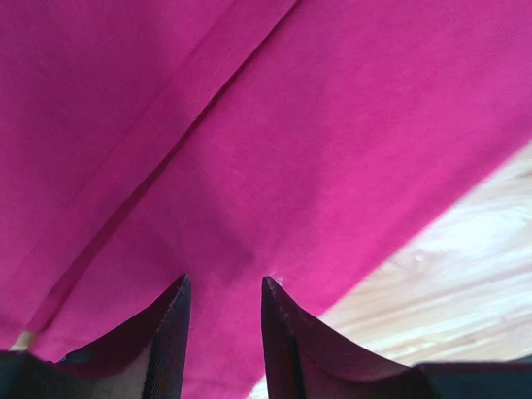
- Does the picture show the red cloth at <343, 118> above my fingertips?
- yes
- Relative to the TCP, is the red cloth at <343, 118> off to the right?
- yes
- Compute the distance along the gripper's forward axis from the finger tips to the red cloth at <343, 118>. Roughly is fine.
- 3 centimetres
